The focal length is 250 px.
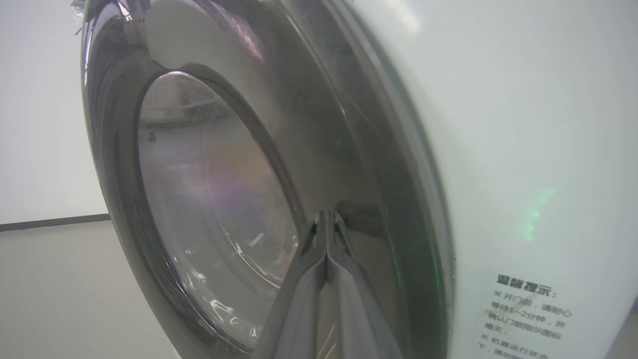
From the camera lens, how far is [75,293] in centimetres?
77.7

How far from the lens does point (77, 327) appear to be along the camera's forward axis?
657 mm
